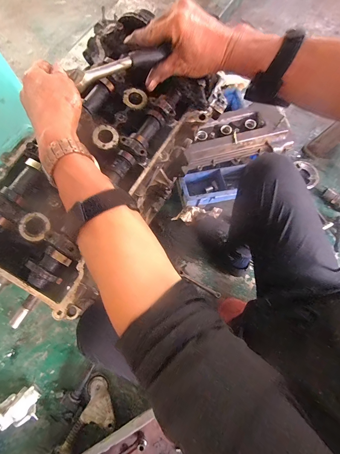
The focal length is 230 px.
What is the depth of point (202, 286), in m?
0.83
